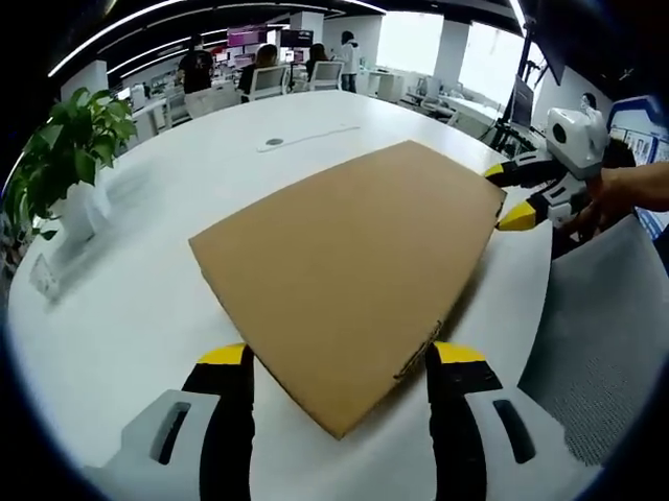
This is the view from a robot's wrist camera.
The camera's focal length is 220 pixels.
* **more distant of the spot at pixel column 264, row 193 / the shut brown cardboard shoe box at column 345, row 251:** the spot at pixel column 264, row 193
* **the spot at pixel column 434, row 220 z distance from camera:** 15.2 centimeters
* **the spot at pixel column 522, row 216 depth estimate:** 16.5 centimeters
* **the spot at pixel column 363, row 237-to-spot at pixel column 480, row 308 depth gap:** 8.0 centimeters
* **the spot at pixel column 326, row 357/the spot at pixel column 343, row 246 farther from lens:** the spot at pixel column 343, row 246
